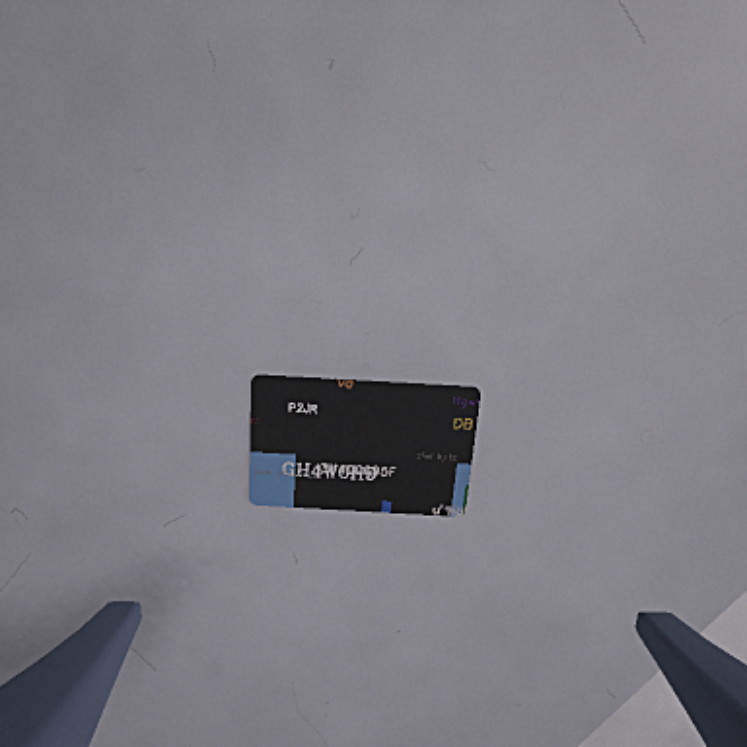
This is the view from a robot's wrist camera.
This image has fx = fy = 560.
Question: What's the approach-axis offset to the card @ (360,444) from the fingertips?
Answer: 4.5 inches along the approach axis.

